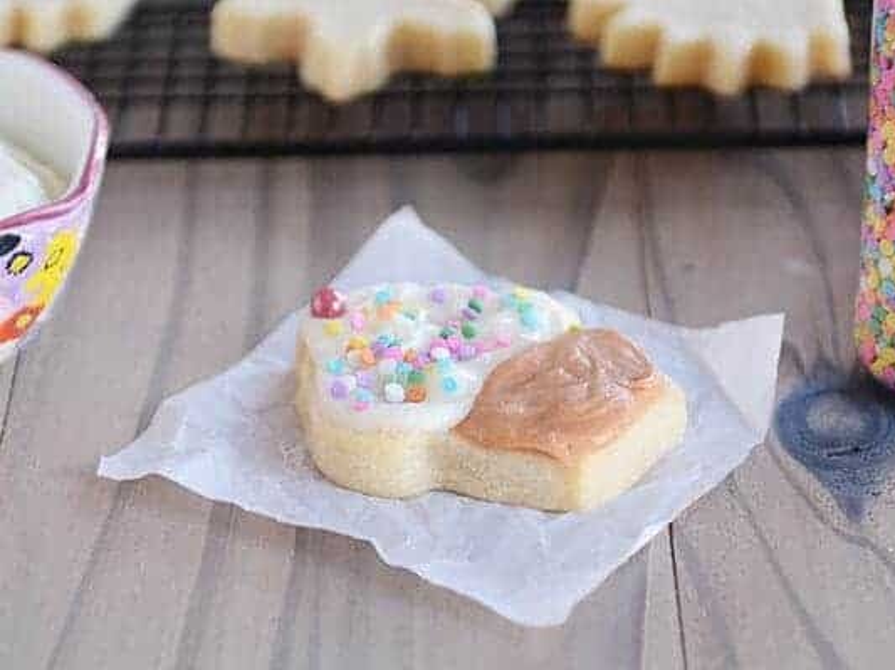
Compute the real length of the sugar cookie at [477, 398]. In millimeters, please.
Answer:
91 millimeters
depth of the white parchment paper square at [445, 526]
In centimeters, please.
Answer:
61.0 centimeters
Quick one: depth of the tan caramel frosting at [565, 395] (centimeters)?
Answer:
61.8 centimeters
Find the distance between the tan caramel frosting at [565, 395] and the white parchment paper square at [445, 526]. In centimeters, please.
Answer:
4.2 centimeters
